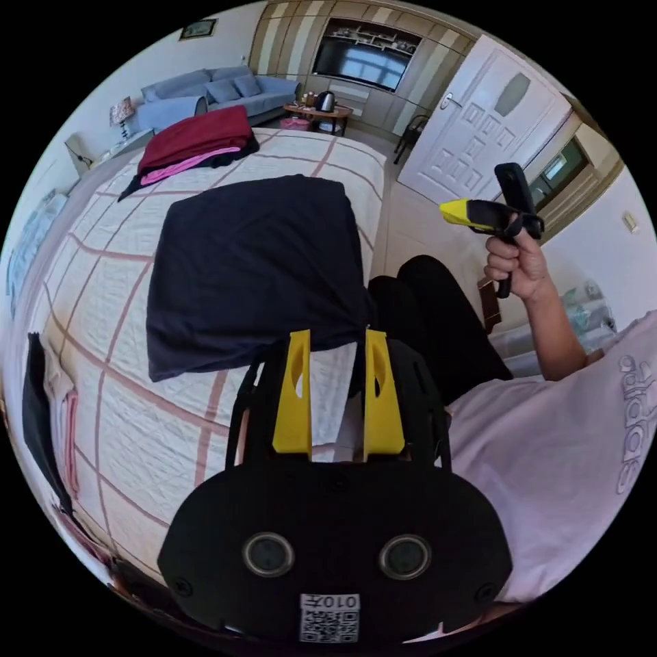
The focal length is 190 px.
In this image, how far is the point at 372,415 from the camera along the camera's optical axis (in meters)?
0.07

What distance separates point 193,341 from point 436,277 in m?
0.44

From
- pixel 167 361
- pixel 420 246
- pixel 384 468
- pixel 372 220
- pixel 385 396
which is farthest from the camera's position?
pixel 420 246

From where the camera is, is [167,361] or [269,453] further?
[167,361]

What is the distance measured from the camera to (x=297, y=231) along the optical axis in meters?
0.25

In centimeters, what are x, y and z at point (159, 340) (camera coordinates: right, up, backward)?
(-19.7, -0.5, -16.9)

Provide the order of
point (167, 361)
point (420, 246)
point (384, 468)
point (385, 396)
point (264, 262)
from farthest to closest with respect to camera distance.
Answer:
point (420, 246), point (264, 262), point (167, 361), point (385, 396), point (384, 468)

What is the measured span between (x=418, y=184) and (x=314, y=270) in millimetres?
1937

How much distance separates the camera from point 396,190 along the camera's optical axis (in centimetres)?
136.9

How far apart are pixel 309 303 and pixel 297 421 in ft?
0.54

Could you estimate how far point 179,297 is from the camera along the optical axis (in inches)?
7.40

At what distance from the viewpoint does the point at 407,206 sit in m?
1.32

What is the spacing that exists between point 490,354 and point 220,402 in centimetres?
45.4

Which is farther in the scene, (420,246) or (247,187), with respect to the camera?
(420,246)

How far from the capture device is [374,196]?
13.26 inches

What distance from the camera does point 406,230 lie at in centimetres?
121.9

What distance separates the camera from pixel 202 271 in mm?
202

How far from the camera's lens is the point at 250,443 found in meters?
0.06

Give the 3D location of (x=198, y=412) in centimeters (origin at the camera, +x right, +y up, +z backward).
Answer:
(-13.7, -7.9, -16.3)

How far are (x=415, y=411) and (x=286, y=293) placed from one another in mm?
189

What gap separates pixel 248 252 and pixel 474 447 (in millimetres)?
390

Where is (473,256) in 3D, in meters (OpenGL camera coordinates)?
(1.280, 0.709, -1.345)
